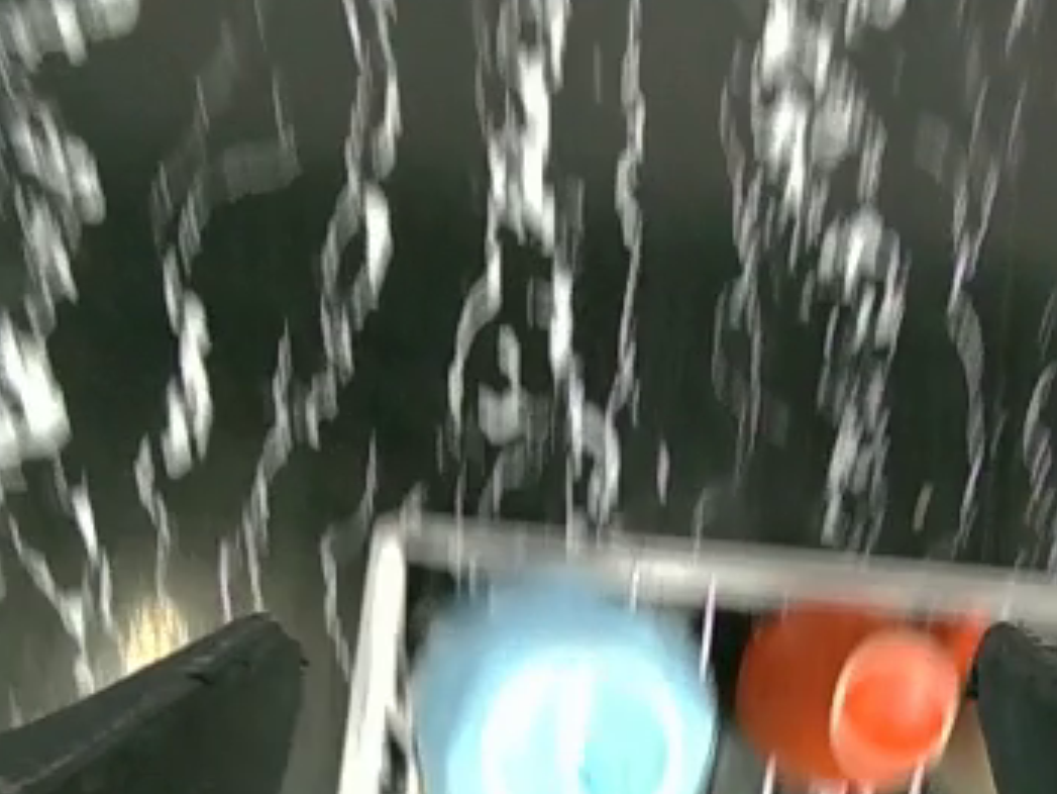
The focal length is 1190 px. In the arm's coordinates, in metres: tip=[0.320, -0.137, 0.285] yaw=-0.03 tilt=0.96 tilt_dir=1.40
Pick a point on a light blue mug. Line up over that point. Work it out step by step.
Light blue mug: pixel (561, 707)
Going straight down, the gripper lands at: (534, 624)
Error right in the image ≈ 0.007 m
Error up in the image ≈ -0.019 m
Image right, in the arm's axes = (cos(yaw), sin(yaw)) = (cos(-0.03), sin(-0.03)) = (1.000, -0.030)
Image up, in the arm's axes = (-sin(yaw), cos(yaw)) = (0.030, 1.000)
Move = error right × image right + error up × image up = 0.007 × (1.000, -0.030) + (-0.019) × (0.030, 1.000) = (0.006, -0.019) m
New position = tip + move = (0.320, -0.137) + (0.006, -0.019) = (0.326, -0.156) m
Distance to move = √(0.006² + (-0.019)²) = 0.01992 m
Lined up before moving (within 0.02 m)? 0.01992 < 0.02, so yes
